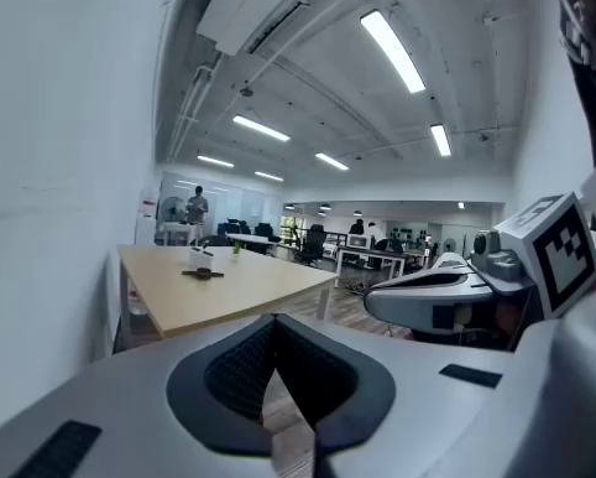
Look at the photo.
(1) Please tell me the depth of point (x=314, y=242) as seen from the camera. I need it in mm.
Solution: 4459 millimetres
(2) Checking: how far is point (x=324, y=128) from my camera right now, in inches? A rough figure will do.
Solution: 167 inches
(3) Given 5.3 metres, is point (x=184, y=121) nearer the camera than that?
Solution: yes
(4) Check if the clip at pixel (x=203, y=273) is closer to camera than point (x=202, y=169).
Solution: yes
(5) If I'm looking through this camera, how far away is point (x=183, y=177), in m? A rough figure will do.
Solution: 4.51 metres
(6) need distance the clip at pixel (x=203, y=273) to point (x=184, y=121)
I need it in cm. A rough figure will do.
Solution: 384 centimetres
